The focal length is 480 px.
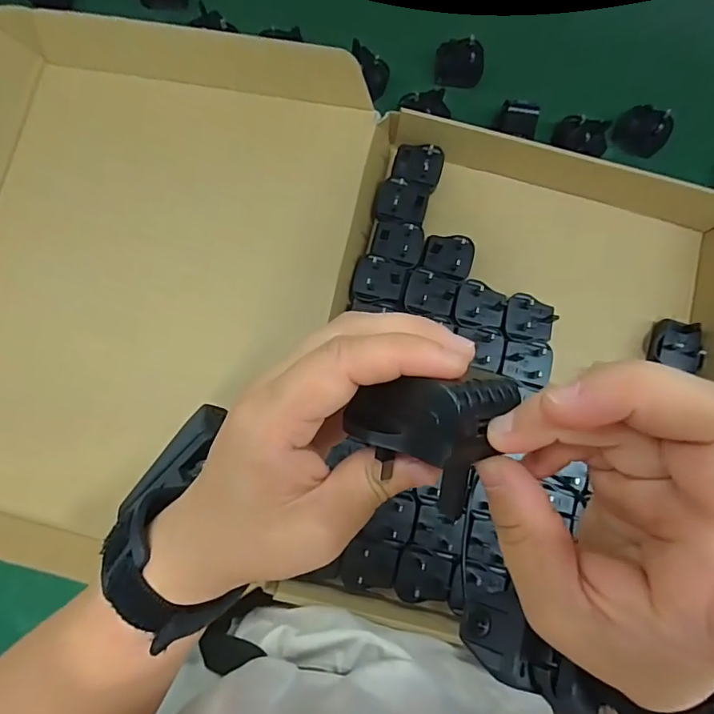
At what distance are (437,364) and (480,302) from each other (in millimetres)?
350

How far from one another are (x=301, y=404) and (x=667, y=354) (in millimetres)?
459

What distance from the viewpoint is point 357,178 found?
45.9 cm

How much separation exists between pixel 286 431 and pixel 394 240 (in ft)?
1.19

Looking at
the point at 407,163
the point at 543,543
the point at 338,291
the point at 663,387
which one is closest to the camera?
the point at 663,387

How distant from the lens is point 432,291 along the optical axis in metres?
0.47

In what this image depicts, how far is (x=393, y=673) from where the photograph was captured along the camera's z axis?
0.27 metres

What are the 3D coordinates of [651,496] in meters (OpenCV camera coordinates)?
(0.082, 0.039, 0.134)

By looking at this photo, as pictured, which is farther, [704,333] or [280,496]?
[704,333]

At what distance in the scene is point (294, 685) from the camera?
25.0cm

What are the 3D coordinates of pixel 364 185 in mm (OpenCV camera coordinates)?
(7, -165, 464)

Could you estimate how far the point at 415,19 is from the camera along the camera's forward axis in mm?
773

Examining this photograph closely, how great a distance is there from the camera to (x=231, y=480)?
15.6 cm

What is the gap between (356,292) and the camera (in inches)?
18.49

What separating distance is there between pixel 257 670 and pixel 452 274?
1.189 ft

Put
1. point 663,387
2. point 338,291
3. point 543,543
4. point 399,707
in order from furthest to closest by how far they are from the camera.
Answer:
1. point 338,291
2. point 399,707
3. point 543,543
4. point 663,387

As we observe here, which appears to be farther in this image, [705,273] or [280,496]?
[705,273]

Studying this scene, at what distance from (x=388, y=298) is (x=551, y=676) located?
338 millimetres

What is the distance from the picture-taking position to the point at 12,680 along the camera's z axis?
0.21 m

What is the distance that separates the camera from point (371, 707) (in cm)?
24.4

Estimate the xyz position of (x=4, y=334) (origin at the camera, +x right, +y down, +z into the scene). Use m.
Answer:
(-0.361, -0.023, 0.496)

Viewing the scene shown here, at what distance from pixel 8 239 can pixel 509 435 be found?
0.55 m
